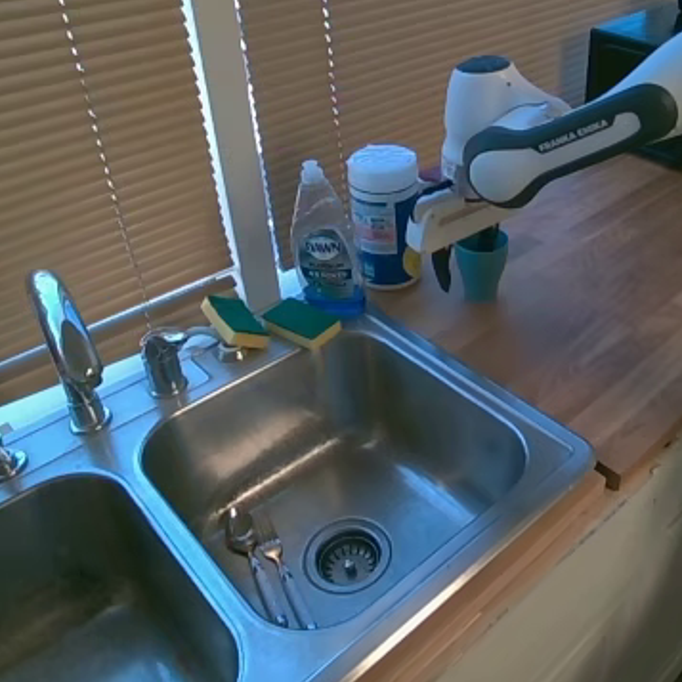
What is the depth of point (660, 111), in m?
0.77
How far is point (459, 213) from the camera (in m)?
1.05
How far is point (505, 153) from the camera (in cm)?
85.8
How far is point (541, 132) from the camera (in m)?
0.83
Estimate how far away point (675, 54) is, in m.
0.78
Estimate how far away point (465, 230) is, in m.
1.07
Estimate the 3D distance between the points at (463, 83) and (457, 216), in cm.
19.4
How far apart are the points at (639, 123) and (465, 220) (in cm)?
33.8
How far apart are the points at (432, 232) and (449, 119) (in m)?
0.15
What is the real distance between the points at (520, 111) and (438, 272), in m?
0.29
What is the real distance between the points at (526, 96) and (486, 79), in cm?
5.3
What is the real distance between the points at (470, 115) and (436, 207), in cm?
13.2
